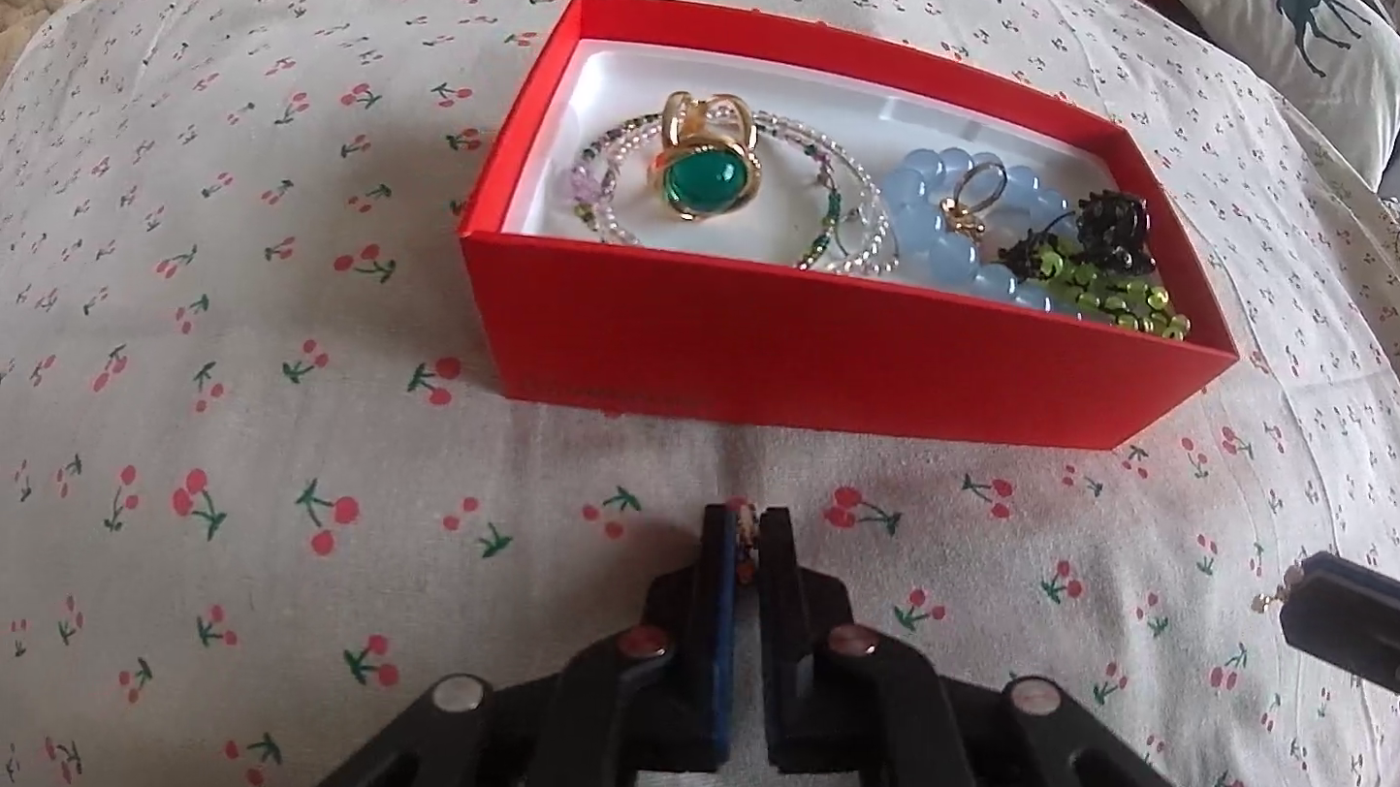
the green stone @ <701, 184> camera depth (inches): 4
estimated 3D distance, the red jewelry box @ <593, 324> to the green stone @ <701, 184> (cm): 3
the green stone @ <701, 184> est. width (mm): 17
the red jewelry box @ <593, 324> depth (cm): 11
